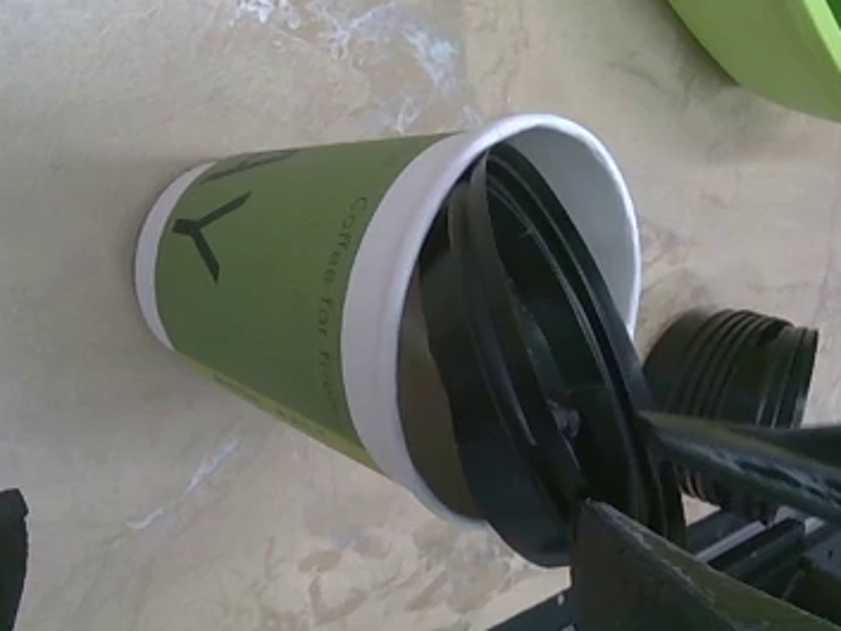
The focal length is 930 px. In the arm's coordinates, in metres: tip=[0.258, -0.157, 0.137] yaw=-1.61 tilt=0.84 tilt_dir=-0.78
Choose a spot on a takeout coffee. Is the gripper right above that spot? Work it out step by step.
Takeout coffee: pixel (294, 317)
Where the gripper would land: (18, 351)
Offset right in the image ≈ 0.027 m
Offset up in the image ≈ 0.022 m
Image right, in the arm's axes = (cos(yaw), sin(yaw)) = (cos(-1.61), sin(-1.61)) = (-0.039, -0.999)
Image up, in the arm's axes = (-sin(yaw), cos(yaw)) = (0.999, -0.039)
Move = offset right × image right + offset up × image up = 0.027 × (-0.039, -0.999) + 0.022 × (0.999, -0.039) = (0.021, -0.028) m
New position = tip + move = (0.258, -0.157) + (0.021, -0.028) = (0.279, -0.185) m
Distance to move = √(0.021² + (-0.028)²) = 0.035 m
Lined up (within 0.02 m)? 0.035 ≥ 0.02, so no
